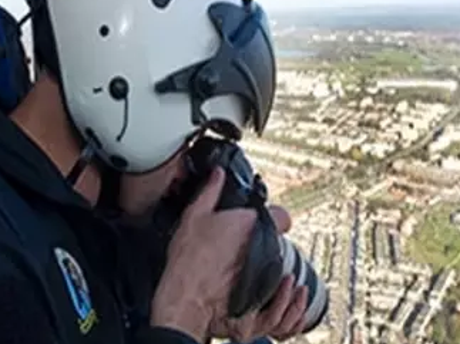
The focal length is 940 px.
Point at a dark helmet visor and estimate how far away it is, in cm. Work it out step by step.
Location: (232, 64)
Opposite edges: (202, 125), (258, 4)
Size in the image = √((258 − 202)² + (125 − 4)²) = 133 px
Real size ≈ 14.7 cm
Depth = focal length × real size ÷ size in the image = 940 × 14.7 ÷ 133 = 103.9 cm
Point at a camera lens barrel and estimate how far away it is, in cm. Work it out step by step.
Location: (305, 280)
Opposite edges: (281, 235), (321, 321)
Size in the image = √((321 − 281)² + (321 − 235)²) = 95 px
Real size ≈ 11.3 cm
Depth = focal length × real size ÷ size in the image = 940 × 11.3 ÷ 95 = 111.8 cm
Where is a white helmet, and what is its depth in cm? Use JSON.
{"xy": [155, 39], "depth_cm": 98.2}
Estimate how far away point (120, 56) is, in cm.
96.9
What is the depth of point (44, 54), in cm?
99.9
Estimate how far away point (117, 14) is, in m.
0.967
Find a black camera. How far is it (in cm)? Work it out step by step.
Location: (262, 236)
Opposite edges: (198, 140), (309, 330)
Size in the image = √((309 − 198)² + (330 − 140)²) = 220 px
Real size ≈ 23.8 cm
Depth = focal length × real size ÷ size in the image = 940 × 23.8 ÷ 220 = 101.7 cm
